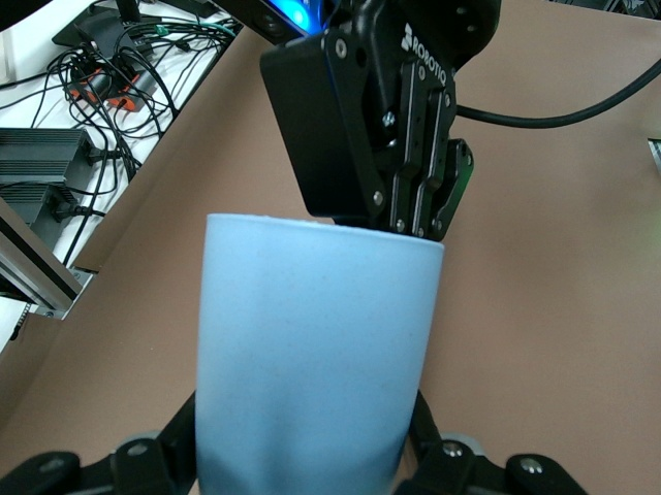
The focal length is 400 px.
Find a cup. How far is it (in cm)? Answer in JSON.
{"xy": [317, 309], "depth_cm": 9.8}
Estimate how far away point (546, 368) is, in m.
0.516
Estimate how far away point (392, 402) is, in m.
0.111
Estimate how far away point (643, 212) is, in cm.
68.2
